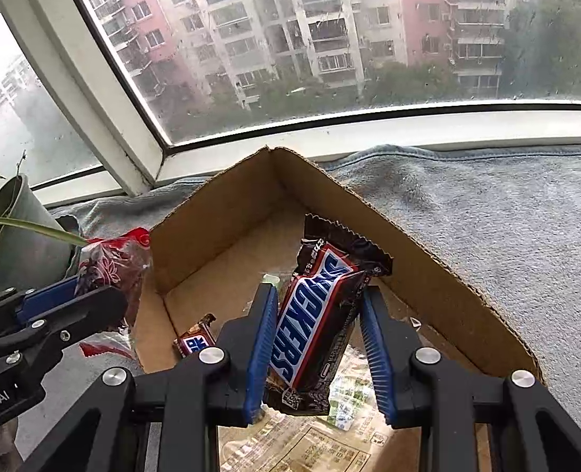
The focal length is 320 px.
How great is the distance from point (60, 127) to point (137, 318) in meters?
0.322

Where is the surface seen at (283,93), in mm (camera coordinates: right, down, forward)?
(-8, -138, 293)

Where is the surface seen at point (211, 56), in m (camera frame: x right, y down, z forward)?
(-0.077, -0.166, 0.265)

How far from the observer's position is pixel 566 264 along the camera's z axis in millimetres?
182

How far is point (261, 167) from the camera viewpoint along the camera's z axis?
25.9 centimetres

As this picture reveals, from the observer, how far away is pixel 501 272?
0.201 metres

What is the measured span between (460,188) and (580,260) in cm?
12.6

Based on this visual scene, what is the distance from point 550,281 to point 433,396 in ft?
0.645

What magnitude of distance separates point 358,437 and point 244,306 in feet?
0.472

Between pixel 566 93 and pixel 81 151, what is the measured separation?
613 millimetres

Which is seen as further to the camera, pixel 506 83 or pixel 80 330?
pixel 506 83

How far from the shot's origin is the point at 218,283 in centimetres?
26.6

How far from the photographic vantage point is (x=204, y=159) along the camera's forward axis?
34.5 cm

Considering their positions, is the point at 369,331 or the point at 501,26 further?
the point at 501,26

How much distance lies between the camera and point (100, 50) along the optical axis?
0.247 meters

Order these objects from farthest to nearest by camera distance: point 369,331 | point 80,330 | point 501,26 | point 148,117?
point 148,117, point 501,26, point 80,330, point 369,331

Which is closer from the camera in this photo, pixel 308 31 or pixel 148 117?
pixel 308 31

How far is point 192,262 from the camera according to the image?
0.272 m

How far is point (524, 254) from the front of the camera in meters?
0.201

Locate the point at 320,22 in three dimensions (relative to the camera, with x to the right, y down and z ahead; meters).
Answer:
(0.023, -0.178, 0.228)

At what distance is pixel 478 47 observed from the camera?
21.7 cm

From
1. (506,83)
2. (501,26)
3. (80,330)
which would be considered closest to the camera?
(80,330)

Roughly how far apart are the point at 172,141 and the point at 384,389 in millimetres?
359
